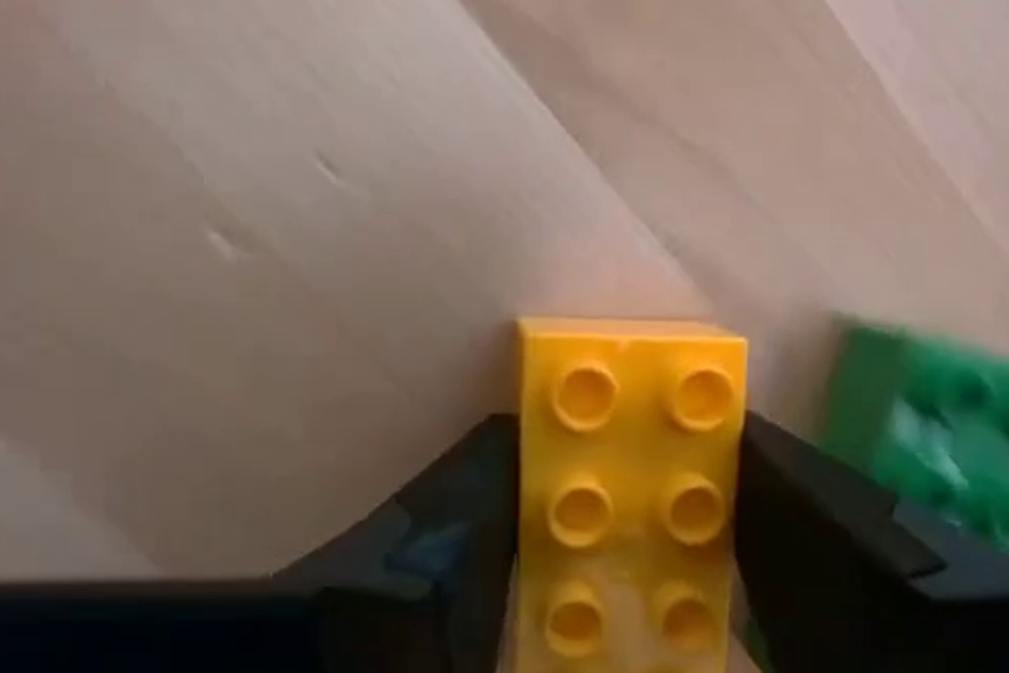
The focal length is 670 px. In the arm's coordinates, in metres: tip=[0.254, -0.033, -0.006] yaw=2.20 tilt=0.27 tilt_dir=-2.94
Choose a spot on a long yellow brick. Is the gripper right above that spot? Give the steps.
Long yellow brick: at (627, 501)
Going straight down, the gripper lands at: (628, 446)
Gap right in the picture ~ -0.005 m
Gap up in the picture ~ -0.003 m
Picture right, in the arm's axes = (cos(yaw), sin(yaw)) = (cos(2.20), sin(2.20)) = (-0.589, 0.808)
Picture up, in the arm's axes = (-sin(yaw), cos(yaw)) = (-0.808, -0.589)
Move = gap right * picture right + gap up * picture up = -0.005 * (-0.589, 0.808) + (-0.003) * (-0.808, -0.589) = (0.005, -0.002) m
Goal = tip + move = (0.254, -0.033) + (0.005, -0.002) = (0.259, -0.035) m
Length of the move = sqrt(0.005**2 + (-0.002)**2) = 0.005 m
Lined up (within 0.02 m)? 0.005 < 0.02, so yes
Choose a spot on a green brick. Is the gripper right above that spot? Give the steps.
Green brick: at (948, 439)
Going straight down, the gripper lands at: (628, 446)
Gap right in the picture ~ 0.046 m
Gap up in the picture ~ 0.004 m
Picture right, in the arm's axes = (cos(yaw), sin(yaw)) = (cos(2.20), sin(2.20)) = (-0.589, 0.808)
Picture up, in the arm's axes = (-sin(yaw), cos(yaw)) = (-0.808, -0.589)
Move = gap right * picture right + gap up * picture up = 0.046 * (-0.589, 0.808) + 0.004 * (-0.808, -0.589) = (-0.030, 0.035) m
Goal = tip + move = (0.254, -0.033) + (-0.030, 0.035) = (0.224, 0.002) m
Length of the move = sqrt((-0.030)**2 + 0.035**2) = 0.046 m
Lined up (within 0.02 m)? 0.046 >= 0.02, so no
